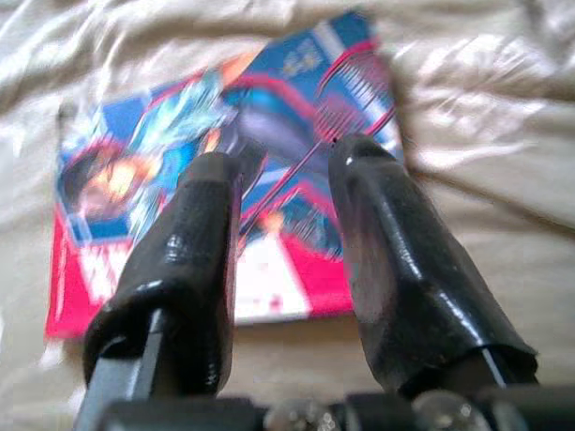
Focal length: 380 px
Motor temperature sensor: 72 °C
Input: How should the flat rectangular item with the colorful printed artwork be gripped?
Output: Gently, by its edges.
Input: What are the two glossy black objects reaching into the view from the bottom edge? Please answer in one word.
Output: Fingers
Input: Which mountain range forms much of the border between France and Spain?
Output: The Pyrenees.
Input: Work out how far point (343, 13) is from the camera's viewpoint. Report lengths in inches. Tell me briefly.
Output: Point (343, 13) appears at a camera distance of 8.6 inches.
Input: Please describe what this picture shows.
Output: Two glossy black gripper fingers extend over a colorful, flat rectangular item lying on a wrinkled beige surface.
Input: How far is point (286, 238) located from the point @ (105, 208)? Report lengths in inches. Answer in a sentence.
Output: The actual distance between point (286, 238) and the point @ (105, 208) is close to 4.8 inches.
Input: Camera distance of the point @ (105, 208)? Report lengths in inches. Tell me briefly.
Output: The camera is separated from the point @ (105, 208) by 9.2 inches.
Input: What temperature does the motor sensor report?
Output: The motor sensor reports a temperature of 72 °C.
